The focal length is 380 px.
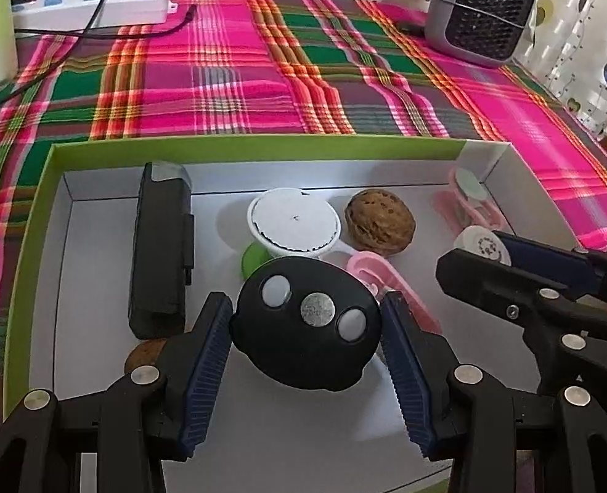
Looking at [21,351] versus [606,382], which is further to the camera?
[21,351]

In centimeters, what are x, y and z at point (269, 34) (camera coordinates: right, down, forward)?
(-3.0, -18.4, 29.3)

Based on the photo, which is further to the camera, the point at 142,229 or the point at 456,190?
the point at 456,190

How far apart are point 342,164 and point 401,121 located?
0.315ft

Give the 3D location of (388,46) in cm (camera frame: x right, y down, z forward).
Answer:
(8.5, -19.5, 33.0)

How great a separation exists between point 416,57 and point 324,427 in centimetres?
33.9

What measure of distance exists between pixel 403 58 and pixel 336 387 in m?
0.314

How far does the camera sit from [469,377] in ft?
0.254

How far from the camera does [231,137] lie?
0.150 m

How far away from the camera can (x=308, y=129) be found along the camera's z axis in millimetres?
220

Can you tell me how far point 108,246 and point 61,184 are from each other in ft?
0.114

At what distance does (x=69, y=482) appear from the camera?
0.186 ft

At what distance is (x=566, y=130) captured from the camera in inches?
12.64

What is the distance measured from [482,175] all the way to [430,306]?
10.3cm

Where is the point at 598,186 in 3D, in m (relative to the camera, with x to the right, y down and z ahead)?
(0.271, -0.047, 0.269)

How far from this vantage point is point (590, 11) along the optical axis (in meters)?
0.535

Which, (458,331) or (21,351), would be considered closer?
(21,351)

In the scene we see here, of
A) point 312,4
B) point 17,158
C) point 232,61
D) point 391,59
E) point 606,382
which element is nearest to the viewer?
point 606,382

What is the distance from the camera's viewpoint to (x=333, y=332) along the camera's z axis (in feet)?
0.360

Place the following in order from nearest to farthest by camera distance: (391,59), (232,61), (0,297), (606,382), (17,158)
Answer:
(606,382) → (0,297) → (17,158) → (232,61) → (391,59)

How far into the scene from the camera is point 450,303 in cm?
16.6

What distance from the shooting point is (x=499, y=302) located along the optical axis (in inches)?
4.54

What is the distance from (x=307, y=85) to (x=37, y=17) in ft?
0.828
